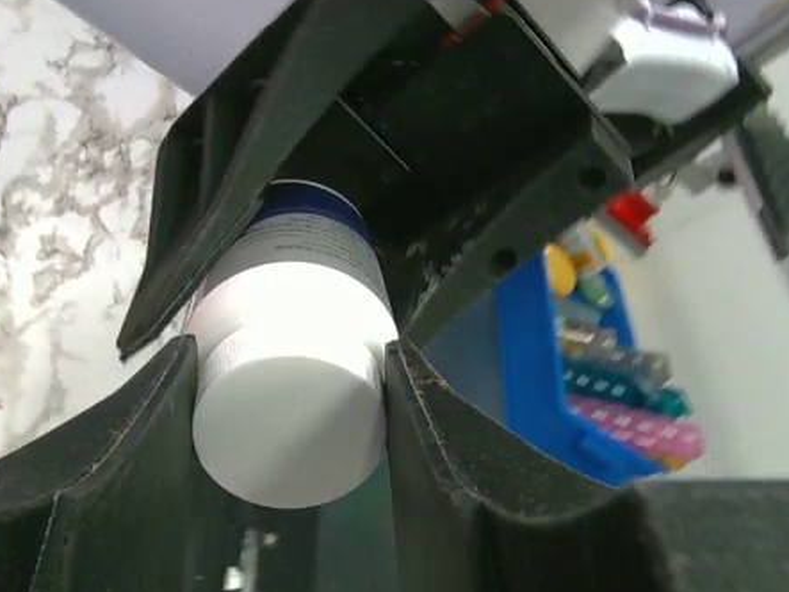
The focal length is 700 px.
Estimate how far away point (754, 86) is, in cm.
46.5
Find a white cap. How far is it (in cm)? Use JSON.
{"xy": [291, 428], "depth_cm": 13.4}
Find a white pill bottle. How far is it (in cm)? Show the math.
Location: (291, 321)
Endpoints: (198, 344), (387, 344)
Size in pixels = 387 - 198 = 189 px
Actual size ≈ 3.8 cm
Depth = focal length × actual size / size in pixels = 700 × 3.8 / 189 = 14.1 cm
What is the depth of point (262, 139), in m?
0.168
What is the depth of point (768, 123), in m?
0.774
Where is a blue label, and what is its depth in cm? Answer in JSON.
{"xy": [287, 197], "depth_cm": 18.7}
